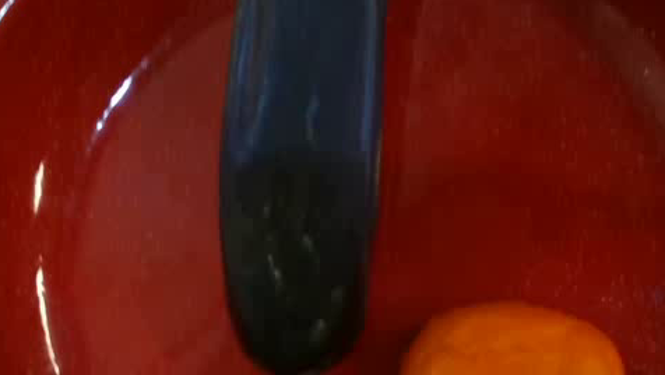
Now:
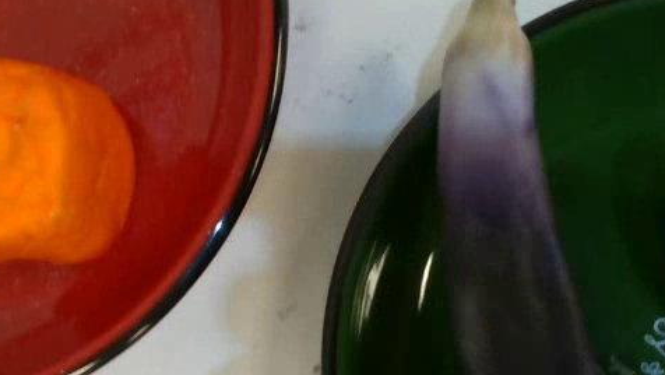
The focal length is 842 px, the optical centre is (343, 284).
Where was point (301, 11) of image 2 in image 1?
out of view
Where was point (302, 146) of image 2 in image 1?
out of view
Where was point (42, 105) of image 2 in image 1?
out of view
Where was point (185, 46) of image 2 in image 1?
out of view
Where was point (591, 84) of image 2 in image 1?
out of view
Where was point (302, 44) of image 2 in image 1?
out of view
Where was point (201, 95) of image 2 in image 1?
out of view
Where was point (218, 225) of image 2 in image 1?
out of view
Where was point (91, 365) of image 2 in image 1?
out of view
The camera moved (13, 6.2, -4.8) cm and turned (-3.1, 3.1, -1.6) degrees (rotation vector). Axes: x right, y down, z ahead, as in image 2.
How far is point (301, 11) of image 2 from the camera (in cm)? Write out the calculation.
Same point in image 1: out of view, so can't triangulate
Depth ≈ 28.7 cm
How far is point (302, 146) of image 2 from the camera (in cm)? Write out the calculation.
Same point in image 1: out of view, so can't triangulate
Depth ≈ 28.6 cm
